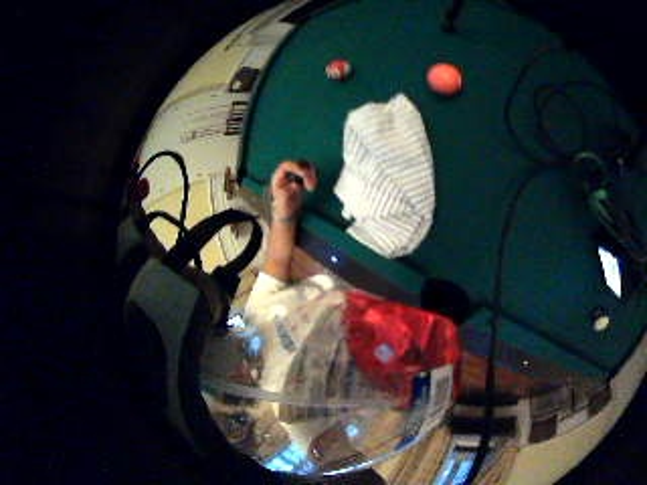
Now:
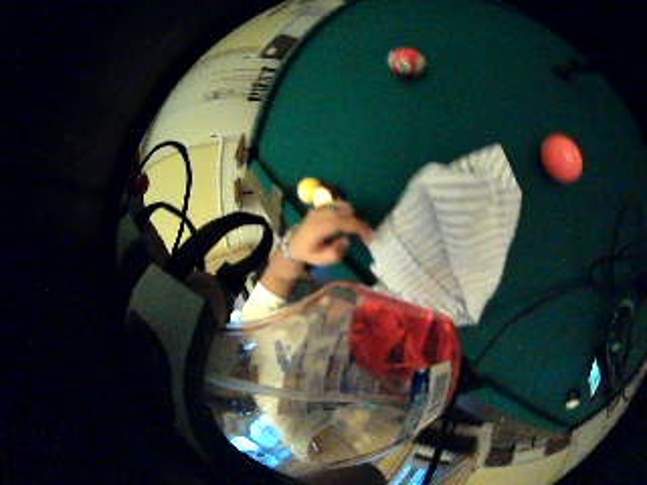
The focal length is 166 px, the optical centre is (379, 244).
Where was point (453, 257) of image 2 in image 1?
[388, 178]
